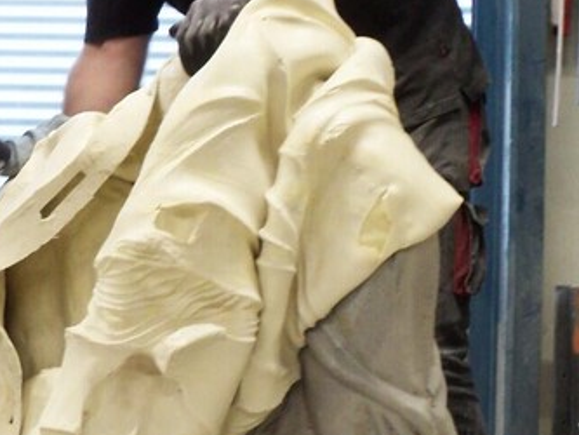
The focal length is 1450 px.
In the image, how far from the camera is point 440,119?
6.89 ft

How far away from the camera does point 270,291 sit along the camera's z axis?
4.61 feet

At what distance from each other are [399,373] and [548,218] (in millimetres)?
2517

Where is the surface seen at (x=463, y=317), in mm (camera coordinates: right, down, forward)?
(238, 139, 2077)

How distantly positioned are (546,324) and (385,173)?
2.50 m

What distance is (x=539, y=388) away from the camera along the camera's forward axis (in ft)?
12.4

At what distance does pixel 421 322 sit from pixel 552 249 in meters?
2.50

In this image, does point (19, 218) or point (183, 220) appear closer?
point (183, 220)

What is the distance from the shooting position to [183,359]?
137cm

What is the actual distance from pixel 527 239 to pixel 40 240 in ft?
7.35

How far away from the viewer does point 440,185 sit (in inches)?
56.5

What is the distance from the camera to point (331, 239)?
1.42 meters

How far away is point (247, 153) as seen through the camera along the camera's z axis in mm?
1459

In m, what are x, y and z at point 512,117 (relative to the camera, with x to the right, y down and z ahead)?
(0.55, -0.25, 3.73)

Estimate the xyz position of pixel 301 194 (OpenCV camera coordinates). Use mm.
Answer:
(11, -23, 1424)

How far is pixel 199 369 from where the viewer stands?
138cm

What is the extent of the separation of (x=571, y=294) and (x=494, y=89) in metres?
0.62

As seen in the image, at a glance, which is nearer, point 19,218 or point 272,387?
point 272,387

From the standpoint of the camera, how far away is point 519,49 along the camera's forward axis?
3718 millimetres

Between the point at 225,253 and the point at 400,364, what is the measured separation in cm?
20
